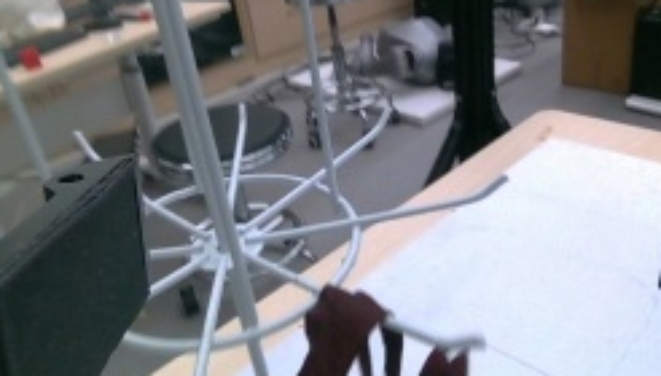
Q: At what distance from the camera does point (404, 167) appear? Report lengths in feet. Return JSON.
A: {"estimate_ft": 6.6}
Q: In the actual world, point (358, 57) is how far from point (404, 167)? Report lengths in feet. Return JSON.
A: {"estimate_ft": 2.9}
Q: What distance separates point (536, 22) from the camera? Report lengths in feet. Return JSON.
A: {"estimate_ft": 10.4}
